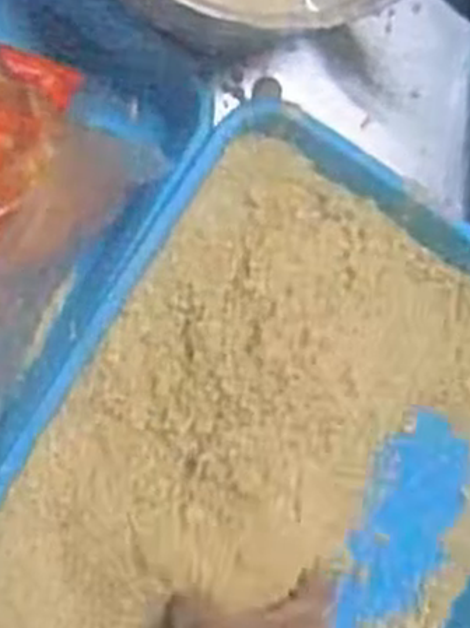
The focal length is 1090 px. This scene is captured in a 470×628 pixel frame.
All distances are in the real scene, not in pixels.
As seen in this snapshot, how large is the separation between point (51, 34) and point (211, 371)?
21.1cm

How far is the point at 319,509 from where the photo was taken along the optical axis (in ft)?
2.078

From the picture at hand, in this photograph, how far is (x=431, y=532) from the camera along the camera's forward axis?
2.228ft

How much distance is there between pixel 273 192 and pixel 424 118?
11.8 cm

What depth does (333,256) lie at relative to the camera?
24.84 inches

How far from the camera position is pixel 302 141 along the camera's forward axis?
0.614 meters

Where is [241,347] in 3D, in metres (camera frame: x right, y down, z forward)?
(0.003, 0.019, 0.605)

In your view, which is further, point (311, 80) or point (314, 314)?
point (311, 80)

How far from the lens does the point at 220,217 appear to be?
2.019 ft

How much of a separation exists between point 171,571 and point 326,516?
0.099 m

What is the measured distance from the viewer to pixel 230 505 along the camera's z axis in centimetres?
61.0

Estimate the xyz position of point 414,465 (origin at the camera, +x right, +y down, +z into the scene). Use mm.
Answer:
(107, 91, 669)

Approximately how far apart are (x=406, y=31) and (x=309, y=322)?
0.195 m

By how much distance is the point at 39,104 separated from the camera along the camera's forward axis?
0.567 m

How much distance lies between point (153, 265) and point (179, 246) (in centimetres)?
1.9

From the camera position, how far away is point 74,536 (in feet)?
1.973

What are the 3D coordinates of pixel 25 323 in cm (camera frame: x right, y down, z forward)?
(-11.5, 0.5, 59.1)

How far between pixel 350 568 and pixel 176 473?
0.132 m

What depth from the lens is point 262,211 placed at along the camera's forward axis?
61.9 centimetres
